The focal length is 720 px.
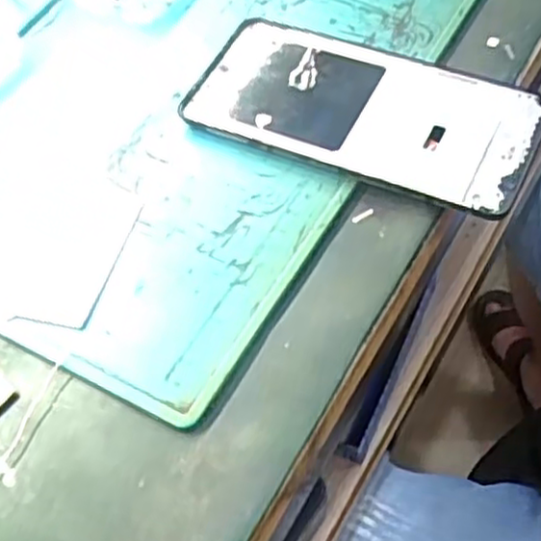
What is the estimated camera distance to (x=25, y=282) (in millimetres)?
315

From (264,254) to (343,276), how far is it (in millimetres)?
35

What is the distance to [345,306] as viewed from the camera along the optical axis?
288 millimetres

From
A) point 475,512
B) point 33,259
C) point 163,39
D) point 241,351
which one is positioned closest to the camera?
point 241,351

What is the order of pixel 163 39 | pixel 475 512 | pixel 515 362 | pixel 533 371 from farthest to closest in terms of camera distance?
pixel 515 362 → pixel 533 371 → pixel 475 512 → pixel 163 39

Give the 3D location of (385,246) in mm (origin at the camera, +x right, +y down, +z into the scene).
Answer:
(49, -10, 302)

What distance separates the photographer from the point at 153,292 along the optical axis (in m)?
0.305

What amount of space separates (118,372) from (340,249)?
0.336 ft

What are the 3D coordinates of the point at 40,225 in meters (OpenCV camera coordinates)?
(-0.101, -0.019, 0.332)

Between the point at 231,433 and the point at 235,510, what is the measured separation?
3.0cm

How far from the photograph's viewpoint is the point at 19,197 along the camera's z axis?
1.120 feet

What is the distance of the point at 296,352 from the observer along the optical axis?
27.9 centimetres

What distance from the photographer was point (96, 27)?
400 millimetres

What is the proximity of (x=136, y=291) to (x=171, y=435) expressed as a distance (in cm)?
6.9

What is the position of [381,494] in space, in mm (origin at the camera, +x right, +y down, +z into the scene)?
(77, 156, 482)

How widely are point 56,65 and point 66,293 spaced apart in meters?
0.140

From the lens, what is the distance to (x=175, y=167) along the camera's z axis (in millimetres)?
340

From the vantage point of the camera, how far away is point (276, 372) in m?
0.275

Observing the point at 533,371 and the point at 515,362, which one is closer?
the point at 533,371

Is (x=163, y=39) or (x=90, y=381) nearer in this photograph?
(x=90, y=381)

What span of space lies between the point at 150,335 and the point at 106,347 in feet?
0.059

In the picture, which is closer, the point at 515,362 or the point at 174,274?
the point at 174,274

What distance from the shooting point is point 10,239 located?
329 mm
